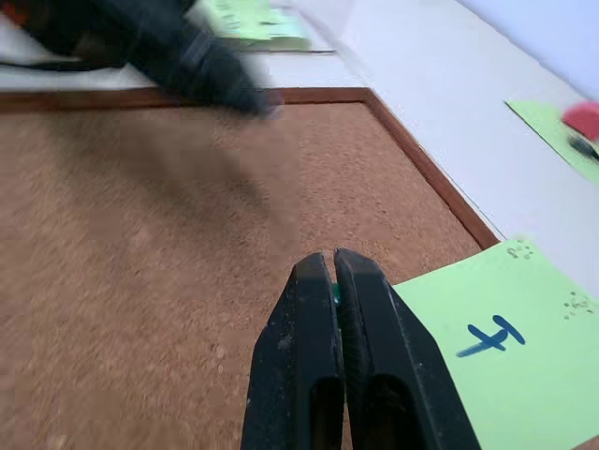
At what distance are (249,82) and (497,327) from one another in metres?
0.166

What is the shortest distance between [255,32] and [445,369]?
1.082ft

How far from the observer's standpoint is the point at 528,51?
55.3 centimetres

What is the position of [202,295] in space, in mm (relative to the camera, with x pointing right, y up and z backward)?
(-40, -31, -161)

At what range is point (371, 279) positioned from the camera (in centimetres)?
8.0

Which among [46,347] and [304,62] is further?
[304,62]

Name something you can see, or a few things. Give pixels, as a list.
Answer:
- tiny green pushpin (336,293)

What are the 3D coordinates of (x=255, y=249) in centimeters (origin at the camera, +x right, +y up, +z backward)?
(-2.0, -1.3, -18.4)

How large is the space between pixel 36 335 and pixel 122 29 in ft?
0.377

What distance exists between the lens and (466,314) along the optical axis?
18.3cm

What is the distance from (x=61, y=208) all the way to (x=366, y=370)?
16.1cm

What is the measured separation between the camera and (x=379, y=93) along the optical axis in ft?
1.094

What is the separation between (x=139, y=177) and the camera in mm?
190

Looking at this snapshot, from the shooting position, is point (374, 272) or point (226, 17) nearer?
point (374, 272)

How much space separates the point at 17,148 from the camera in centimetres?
17.9

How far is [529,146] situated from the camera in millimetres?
363

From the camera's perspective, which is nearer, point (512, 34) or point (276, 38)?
point (276, 38)

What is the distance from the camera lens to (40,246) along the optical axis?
153 millimetres
